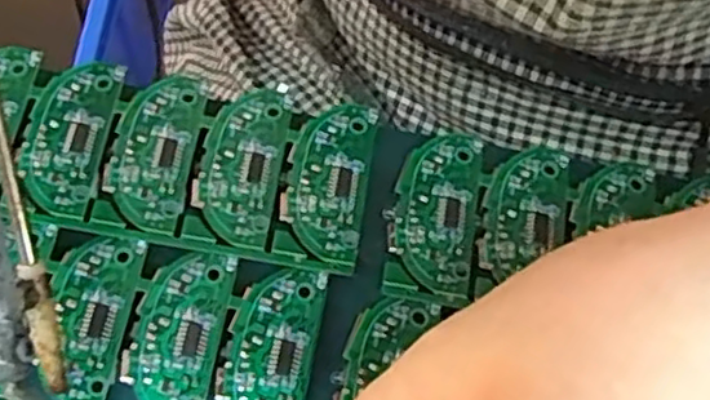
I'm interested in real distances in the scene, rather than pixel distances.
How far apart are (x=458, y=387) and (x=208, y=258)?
0.089 metres

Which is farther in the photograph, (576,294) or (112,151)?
(112,151)

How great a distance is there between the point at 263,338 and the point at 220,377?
15 mm

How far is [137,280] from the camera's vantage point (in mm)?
213

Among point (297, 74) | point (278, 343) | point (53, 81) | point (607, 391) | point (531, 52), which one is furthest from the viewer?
point (297, 74)

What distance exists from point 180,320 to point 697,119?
203mm

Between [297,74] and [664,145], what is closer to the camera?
[664,145]

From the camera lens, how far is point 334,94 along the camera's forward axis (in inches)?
14.55

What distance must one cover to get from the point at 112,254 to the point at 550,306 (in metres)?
0.118

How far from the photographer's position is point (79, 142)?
224mm

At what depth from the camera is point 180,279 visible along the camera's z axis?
0.214 meters

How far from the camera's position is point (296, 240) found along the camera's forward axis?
219mm

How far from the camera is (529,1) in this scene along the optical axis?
0.709 feet

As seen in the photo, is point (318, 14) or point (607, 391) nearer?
point (607, 391)

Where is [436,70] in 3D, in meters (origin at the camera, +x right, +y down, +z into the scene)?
(0.033, -0.052, 0.338)

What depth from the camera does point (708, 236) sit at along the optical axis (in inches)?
5.89

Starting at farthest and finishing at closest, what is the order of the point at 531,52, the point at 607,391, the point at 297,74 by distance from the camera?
the point at 297,74 → the point at 531,52 → the point at 607,391

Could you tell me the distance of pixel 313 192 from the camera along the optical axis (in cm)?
22.5

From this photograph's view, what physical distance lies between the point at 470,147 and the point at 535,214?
0.026m

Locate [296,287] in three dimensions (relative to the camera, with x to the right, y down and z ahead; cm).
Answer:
(-1.6, 2.3, 21.5)

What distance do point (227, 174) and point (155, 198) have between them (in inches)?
0.80

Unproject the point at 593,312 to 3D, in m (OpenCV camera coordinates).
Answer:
(0.042, 0.020, 0.145)

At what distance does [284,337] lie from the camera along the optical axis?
210mm
